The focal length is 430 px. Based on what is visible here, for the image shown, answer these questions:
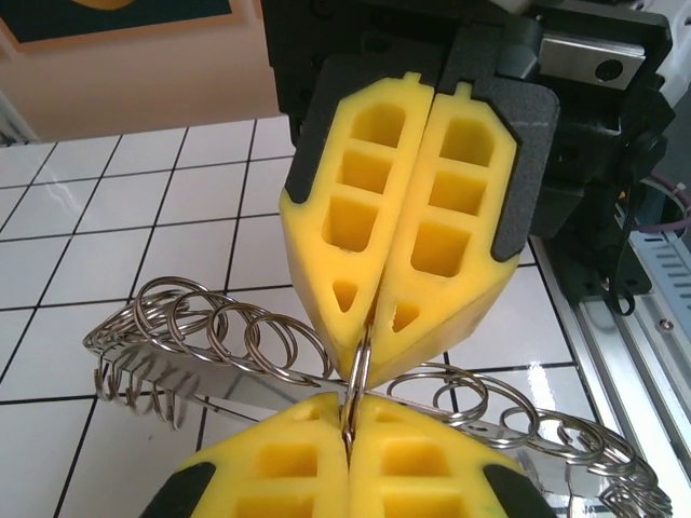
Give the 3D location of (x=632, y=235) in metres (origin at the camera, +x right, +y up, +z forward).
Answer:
(0.277, 0.025, 0.406)

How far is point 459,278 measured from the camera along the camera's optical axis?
8.5 cm

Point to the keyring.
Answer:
[216,335]

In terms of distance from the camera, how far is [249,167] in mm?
534

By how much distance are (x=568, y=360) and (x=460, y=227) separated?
0.307 m

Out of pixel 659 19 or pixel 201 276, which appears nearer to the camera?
pixel 659 19

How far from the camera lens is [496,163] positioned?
90mm

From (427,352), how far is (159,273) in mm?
408

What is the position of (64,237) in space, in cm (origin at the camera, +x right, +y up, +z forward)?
(-32.5, 2.7, 49.3)

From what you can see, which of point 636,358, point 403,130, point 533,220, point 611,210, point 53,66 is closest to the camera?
point 403,130

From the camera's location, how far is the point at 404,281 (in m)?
0.086

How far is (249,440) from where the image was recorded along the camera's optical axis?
0.234ft

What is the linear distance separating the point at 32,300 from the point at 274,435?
482mm

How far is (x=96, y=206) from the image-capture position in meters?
0.523

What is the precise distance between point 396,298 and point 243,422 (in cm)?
29.3

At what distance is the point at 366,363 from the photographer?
0.082 metres

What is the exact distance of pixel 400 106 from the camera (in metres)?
0.094

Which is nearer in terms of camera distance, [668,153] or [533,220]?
[533,220]
